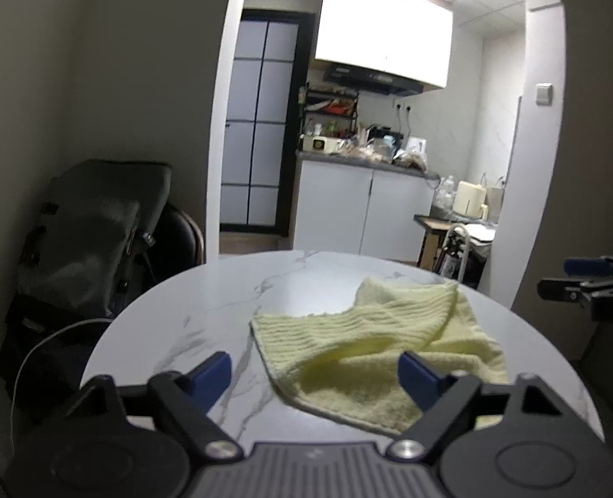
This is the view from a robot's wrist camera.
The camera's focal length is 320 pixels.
Tell me the distance between the camera and the round white marble table located at (215, 305).
Depth: 0.37m.
Which is closest to the camera between point (486, 110) and the pale yellow towel located at (374, 343)?
The pale yellow towel located at (374, 343) is the nearer one.
Length of the straight line joining the grey bag located at (91, 245) and the pale yellow towel located at (374, 343)?
About 0.61m.
Quick one: depth of the grey bag located at (91, 245)?
0.57m or so.
Given 3m, is point (373, 73) nearer the camera than that? Answer yes or no.
yes
Is it point (448, 235) or point (410, 78) that's farther from the camera?
Point (410, 78), it's more distant.
delta depth point (237, 64) vs point (355, 273)?
Just about 1.70m.
